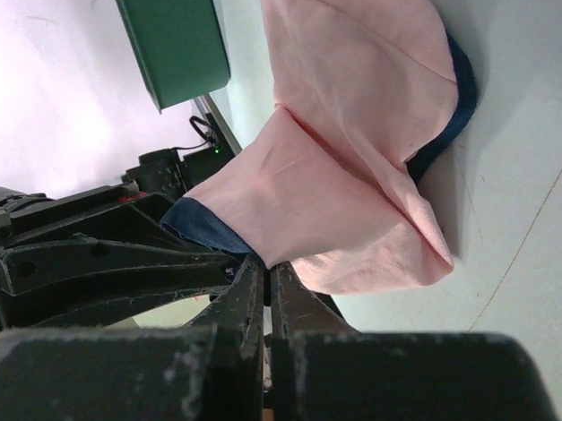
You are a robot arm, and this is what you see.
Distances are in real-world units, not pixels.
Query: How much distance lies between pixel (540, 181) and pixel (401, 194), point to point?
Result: The segment joining pixel (540, 181) and pixel (401, 194) has a length of 5 cm.
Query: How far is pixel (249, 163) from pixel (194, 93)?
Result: The distance of pixel (249, 163) from pixel (194, 93) is about 28 cm.
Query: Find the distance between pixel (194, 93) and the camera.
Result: The camera is separated from pixel (194, 93) by 41 cm.
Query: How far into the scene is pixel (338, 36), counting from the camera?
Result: The camera's distance to pixel (338, 36) comes out to 14 cm.
